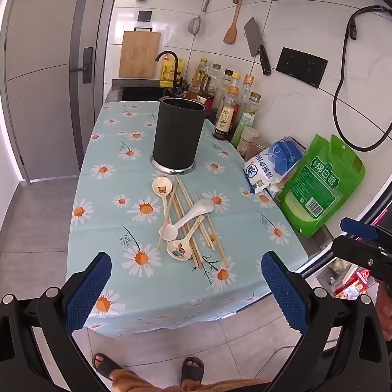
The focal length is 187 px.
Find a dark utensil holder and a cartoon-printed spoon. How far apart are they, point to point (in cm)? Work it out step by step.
Dark utensil holder: at (178, 134), depth ≈ 38.0 cm
Cartoon-printed spoon: at (179, 249), depth ≈ 30.7 cm
Difference across the image ≈ 22.3 cm
Depth difference = 38.0 - 30.7 = 7.3 cm
Total distance = sqrt(difference across the image^2 + depth difference^2) = sqrt(22.3^2 + 7.3^2) = 23.5 cm
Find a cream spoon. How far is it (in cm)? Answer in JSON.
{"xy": [161, 187], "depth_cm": 40.1}
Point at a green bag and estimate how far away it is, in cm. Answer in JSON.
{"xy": [323, 184], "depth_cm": 33.2}
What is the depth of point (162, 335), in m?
0.859
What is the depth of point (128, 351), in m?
0.744
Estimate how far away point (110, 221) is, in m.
0.318
